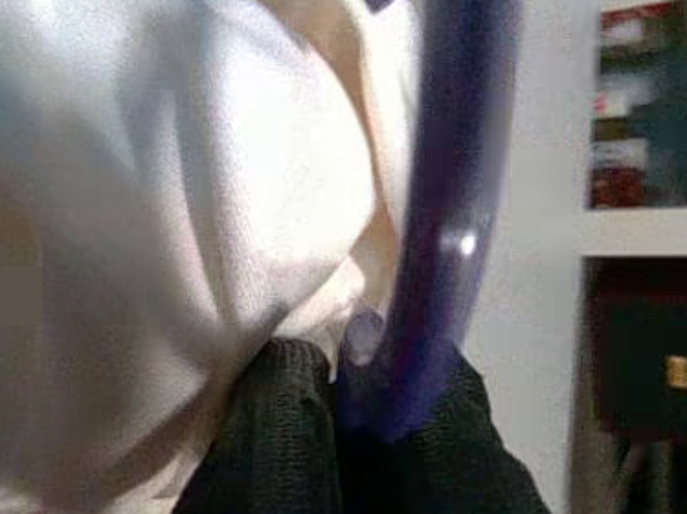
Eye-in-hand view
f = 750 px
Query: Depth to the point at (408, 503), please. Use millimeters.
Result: The depth is 61 mm.
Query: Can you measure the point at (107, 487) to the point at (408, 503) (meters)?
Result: Looks like 0.041 m.
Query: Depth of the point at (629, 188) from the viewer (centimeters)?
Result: About 102.0 cm.
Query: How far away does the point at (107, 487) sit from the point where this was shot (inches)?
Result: Around 3.3 in.
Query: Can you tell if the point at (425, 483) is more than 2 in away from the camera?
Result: yes
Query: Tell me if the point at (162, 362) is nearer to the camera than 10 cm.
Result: yes
